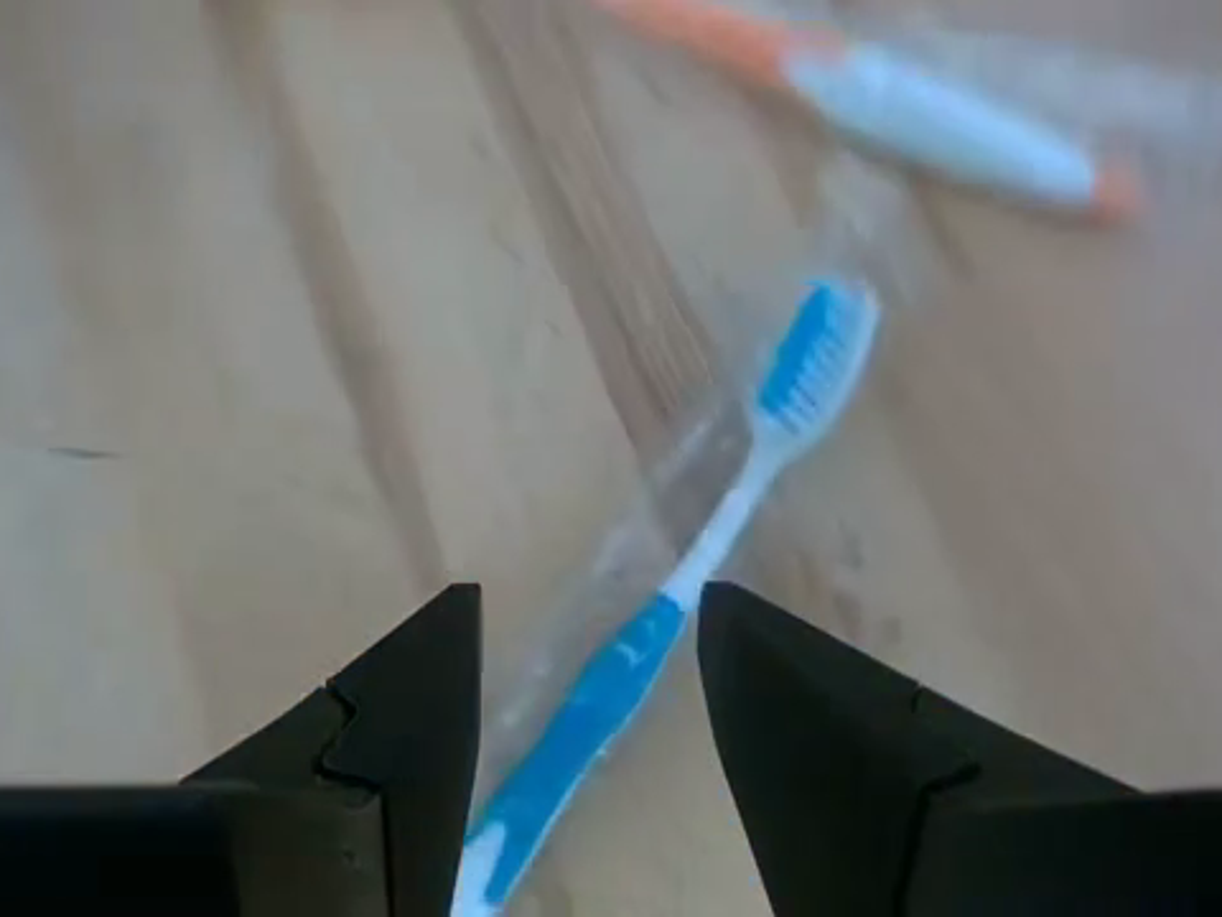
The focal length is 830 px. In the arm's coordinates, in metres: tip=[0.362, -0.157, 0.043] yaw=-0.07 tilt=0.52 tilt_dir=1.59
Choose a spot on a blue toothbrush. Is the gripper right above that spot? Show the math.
Blue toothbrush: at (670, 612)
Spot straight below the gripper: (578, 609)
Error right in the image: about 0.017 m
Error up in the image: about -0.001 m
Image right, in the arm's axes = (cos(yaw), sin(yaw)) = (cos(-0.07), sin(-0.07)) = (0.998, -0.070)
Image up, in the arm's axes = (-sin(yaw), cos(yaw)) = (0.070, 0.998)
Move = error right * image right + error up * image up = 0.017 * (0.998, -0.070) + (-0.001) * (0.070, 0.998) = (0.017, -0.002) m
Target = tip + move = (0.362, -0.157) + (0.017, -0.002) = (0.379, -0.159) m
Distance to move = sqrt(0.017^2 + (-0.002)^2) = 0.017 m
Lined up (within 0.02 m)? 0.017 < 0.02, so yes
